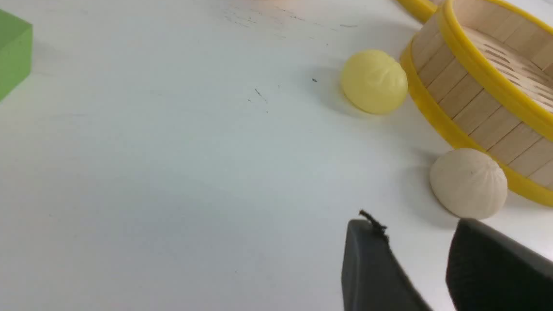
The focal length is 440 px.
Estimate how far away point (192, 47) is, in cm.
32.0
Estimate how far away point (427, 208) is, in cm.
30.3
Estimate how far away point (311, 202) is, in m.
0.265
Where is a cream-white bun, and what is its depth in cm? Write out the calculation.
Position in the image: (468, 183)
Endpoints: (444, 207), (492, 159)
Span in pixels = sqrt((492 - 444)**2 + (207 - 159)**2) = 68 px
Physical span ~ 4.5 cm
Depth = focal length * physical span / span in pixels = 440 * 4.5 / 68 = 29.1 cm
